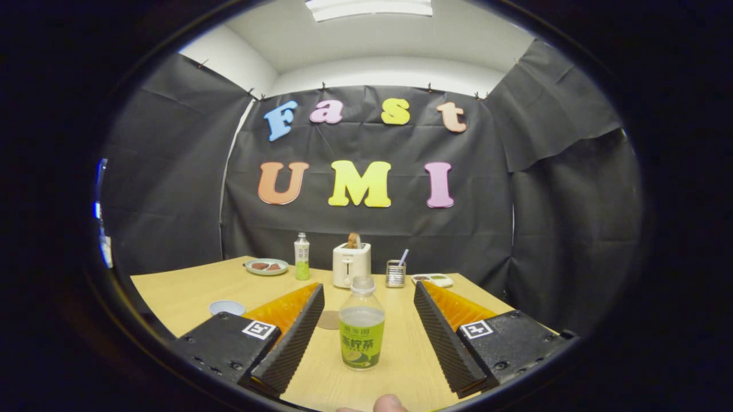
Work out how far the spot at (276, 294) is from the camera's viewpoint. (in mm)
Approx. 453 mm
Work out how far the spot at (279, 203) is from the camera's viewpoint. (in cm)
Approx. 93.7 cm
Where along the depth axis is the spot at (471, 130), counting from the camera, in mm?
Approx. 919 mm
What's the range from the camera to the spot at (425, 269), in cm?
Approx. 87.8 cm
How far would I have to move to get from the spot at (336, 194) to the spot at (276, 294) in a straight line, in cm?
Approx. 64.5 cm
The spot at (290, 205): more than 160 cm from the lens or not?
No
